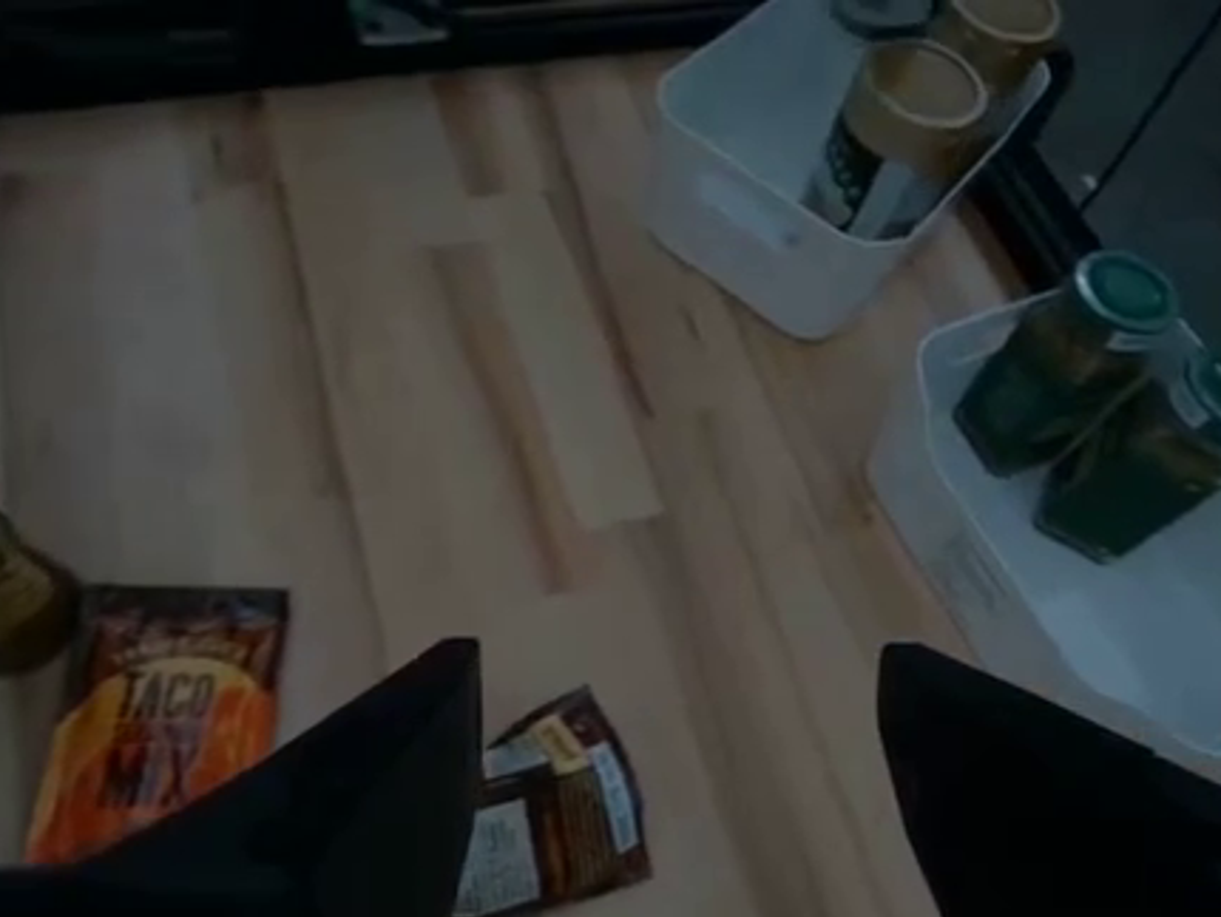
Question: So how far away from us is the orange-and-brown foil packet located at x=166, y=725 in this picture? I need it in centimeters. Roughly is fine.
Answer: I'd say 34 centimeters.

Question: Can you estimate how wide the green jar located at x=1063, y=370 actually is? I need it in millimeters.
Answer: Around 52 millimeters across.

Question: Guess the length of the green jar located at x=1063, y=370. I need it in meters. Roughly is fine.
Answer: I'd say 0.11 meters.

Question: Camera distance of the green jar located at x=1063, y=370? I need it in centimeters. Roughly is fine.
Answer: 39 centimeters.

